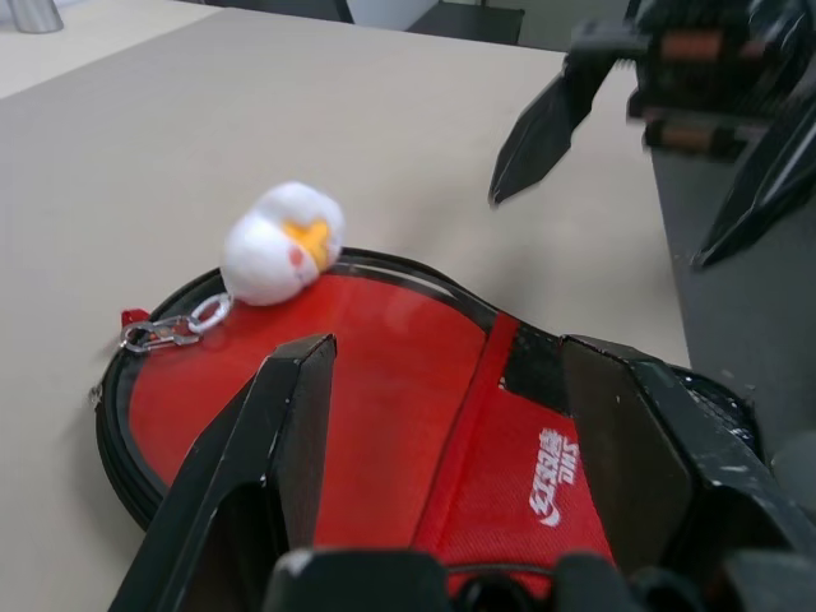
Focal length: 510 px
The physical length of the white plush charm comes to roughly 0.069 m.
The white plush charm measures 0.045 m across.
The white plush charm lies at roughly 0.236 m from the camera.
